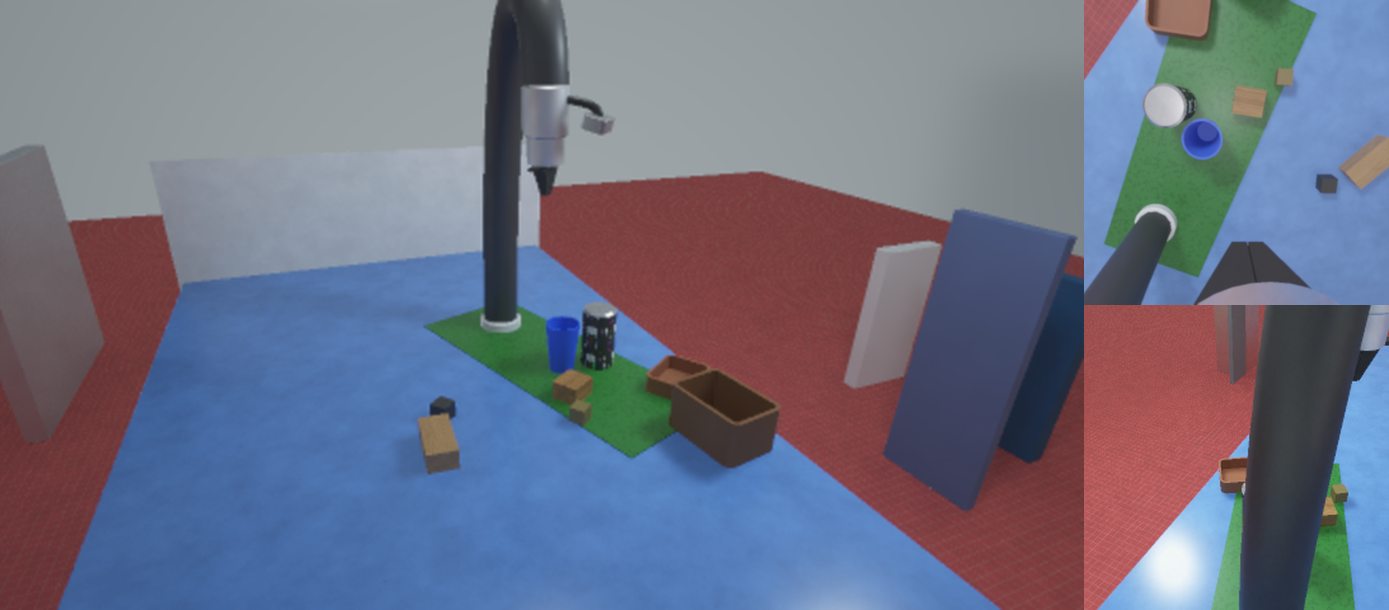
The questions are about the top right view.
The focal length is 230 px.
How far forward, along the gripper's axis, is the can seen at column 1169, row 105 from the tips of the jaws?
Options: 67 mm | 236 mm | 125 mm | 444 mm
236 mm

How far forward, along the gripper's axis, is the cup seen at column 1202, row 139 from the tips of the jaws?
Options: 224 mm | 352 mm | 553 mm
352 mm

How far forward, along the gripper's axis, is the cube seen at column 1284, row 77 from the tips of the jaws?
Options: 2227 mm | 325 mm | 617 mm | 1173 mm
325 mm

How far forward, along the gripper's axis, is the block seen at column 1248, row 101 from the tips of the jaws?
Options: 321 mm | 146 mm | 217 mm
321 mm

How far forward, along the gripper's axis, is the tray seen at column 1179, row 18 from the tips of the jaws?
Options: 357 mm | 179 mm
357 mm

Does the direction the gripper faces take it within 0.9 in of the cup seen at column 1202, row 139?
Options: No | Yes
No

